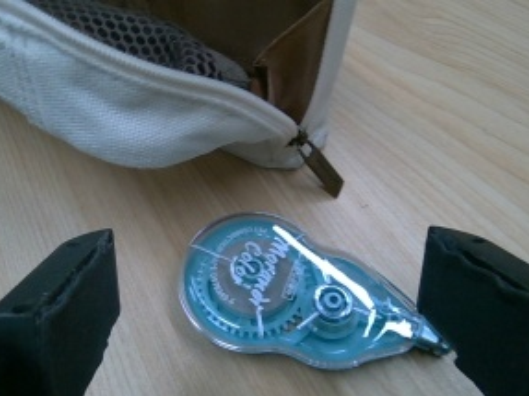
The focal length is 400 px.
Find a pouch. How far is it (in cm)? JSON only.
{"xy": [142, 115], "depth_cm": 10.2}
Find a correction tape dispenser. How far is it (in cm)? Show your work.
Position in the image: (281, 297)
Edges: (306, 361), (328, 251)
Size in pixels = sqrt((328 - 306)^2 + (361 - 251)^2) = 112 px
Physical size ≈ 3.8 cm
Depth = focal length * physical size / size in pixels = 400 * 3.8 / 112 = 13.6 cm
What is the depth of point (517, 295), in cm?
6.8
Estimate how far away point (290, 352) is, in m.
0.13
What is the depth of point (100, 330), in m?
0.09
